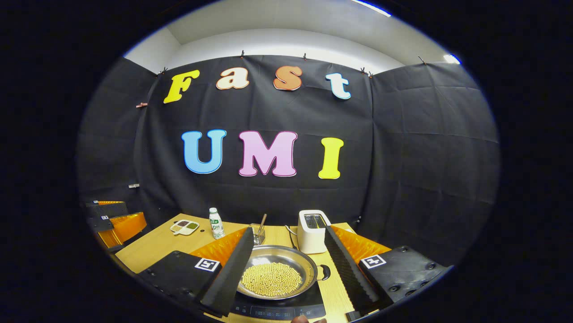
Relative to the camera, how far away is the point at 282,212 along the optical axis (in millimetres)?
972

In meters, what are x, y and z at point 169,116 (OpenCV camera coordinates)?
(-0.886, -0.408, 0.746)

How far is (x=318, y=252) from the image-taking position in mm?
521

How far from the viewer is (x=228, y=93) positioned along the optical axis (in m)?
0.890

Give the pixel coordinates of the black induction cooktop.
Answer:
[286,308]

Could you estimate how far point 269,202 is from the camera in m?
0.964

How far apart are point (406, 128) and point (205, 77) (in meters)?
1.614

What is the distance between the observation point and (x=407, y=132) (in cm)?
75.3

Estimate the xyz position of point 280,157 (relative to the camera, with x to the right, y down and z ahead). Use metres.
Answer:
(-0.044, -0.055, 0.957)

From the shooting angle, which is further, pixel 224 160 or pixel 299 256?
pixel 224 160

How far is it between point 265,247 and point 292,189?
1.838 feet

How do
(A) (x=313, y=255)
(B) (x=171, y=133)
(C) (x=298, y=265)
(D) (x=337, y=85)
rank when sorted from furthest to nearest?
(D) (x=337, y=85) → (B) (x=171, y=133) → (A) (x=313, y=255) → (C) (x=298, y=265)

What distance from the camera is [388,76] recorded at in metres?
0.814

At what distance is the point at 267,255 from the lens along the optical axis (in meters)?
0.446

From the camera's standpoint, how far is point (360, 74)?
39.34 inches

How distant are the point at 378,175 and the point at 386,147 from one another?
257mm

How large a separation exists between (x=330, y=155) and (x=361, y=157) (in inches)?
10.67

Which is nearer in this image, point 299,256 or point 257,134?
point 299,256
